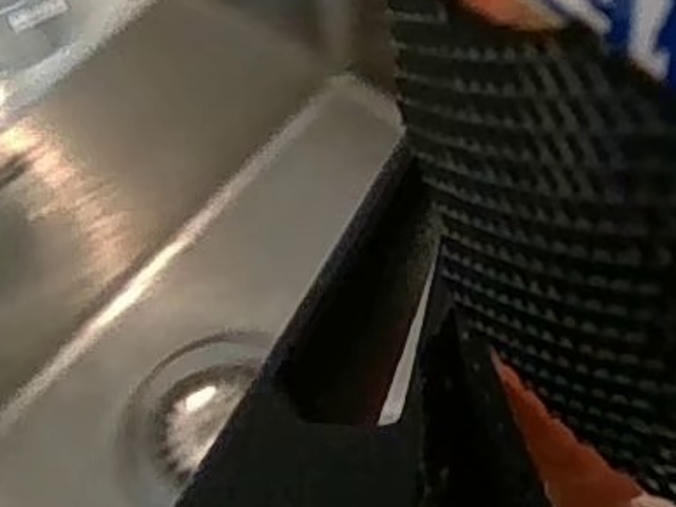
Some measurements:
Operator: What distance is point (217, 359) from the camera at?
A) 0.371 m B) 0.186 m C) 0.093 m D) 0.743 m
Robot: D
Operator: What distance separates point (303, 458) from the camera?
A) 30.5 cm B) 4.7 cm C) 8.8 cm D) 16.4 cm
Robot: C
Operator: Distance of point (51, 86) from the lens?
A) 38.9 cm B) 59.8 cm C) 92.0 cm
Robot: B
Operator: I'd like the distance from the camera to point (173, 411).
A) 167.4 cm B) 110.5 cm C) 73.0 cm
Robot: C
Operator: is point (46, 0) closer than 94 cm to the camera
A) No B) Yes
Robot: B
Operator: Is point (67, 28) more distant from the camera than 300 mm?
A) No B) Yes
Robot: B
